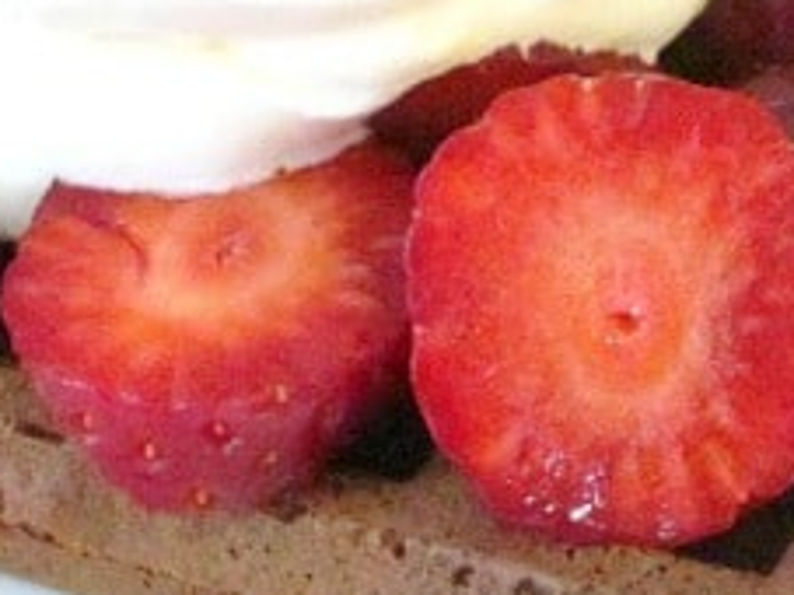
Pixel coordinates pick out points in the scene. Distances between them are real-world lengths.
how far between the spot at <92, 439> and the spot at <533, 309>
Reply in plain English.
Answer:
My estimate is 1.4 inches.
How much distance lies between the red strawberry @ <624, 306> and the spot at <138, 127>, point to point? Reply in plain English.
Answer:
Estimated: 1.6 inches.
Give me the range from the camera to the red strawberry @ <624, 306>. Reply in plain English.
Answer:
11.4 inches.
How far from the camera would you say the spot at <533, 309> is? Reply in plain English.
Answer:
The spot at <533, 309> sits about 11.4 inches away.
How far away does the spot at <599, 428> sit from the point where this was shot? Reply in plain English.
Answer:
Looks like 11.4 inches.
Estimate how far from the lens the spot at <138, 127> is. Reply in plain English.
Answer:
Approximately 12.2 inches.
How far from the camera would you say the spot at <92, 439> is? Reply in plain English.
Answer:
Somewhere near 11.9 inches.
